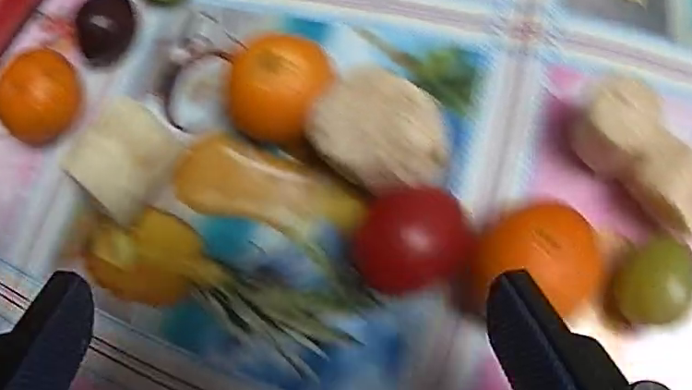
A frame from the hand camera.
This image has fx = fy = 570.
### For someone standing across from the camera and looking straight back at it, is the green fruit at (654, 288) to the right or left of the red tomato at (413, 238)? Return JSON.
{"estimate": "left"}

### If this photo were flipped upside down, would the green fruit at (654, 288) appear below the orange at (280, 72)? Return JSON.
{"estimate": "no"}

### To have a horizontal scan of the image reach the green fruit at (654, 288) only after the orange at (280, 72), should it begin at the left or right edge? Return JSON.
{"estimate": "left"}

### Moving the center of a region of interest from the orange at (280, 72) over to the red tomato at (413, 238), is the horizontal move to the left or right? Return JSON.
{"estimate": "right"}

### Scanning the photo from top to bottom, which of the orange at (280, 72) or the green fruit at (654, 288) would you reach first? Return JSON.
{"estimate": "the orange"}

